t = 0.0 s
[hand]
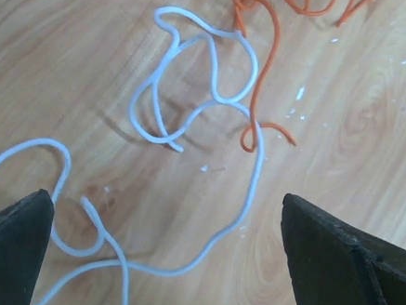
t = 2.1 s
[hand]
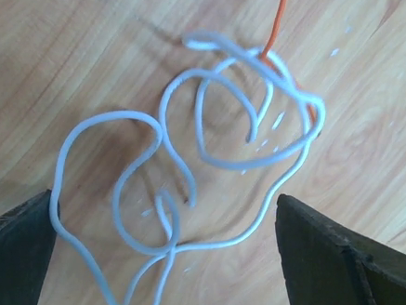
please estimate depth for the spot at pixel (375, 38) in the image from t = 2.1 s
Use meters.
About 0.19 m from the camera.
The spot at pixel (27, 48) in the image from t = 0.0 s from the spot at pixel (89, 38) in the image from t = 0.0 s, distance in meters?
Roughly 0.03 m in a straight line.
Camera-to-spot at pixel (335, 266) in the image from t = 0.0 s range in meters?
Depth: 0.10 m.
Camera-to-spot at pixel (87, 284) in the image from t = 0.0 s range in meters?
0.19 m from the camera.
